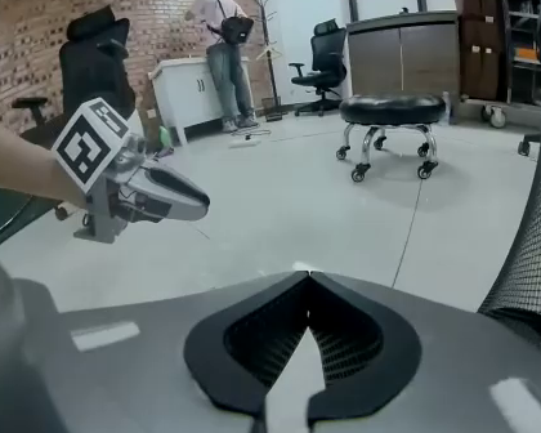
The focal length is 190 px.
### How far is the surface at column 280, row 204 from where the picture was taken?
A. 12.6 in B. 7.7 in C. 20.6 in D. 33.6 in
C. 20.6 in

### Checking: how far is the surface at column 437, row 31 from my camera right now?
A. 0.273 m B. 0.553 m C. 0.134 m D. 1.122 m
B. 0.553 m

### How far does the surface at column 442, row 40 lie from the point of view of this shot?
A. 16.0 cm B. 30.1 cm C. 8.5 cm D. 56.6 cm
D. 56.6 cm

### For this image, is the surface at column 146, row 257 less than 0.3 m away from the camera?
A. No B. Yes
A. No

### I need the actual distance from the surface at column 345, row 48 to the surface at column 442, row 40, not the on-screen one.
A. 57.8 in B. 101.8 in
A. 57.8 in

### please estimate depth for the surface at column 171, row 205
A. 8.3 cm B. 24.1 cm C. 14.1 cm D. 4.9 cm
B. 24.1 cm

